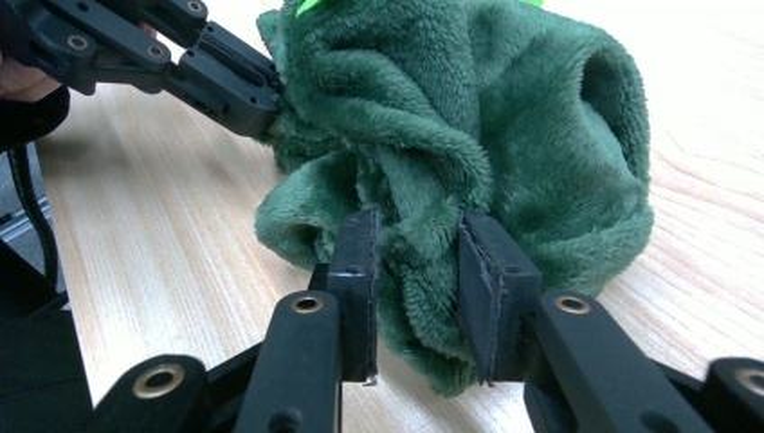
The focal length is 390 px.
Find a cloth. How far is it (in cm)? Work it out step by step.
Position in the image: (469, 136)
Edges: (265, 198), (647, 198)
Size in pixels = 647 - 265 = 382 px
Real size: about 10.1 cm
Depth = focal length * real size / size in pixels = 390 * 10.1 / 382 = 10.3 cm
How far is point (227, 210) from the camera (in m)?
0.187
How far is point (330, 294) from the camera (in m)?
0.070
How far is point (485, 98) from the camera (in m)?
0.120
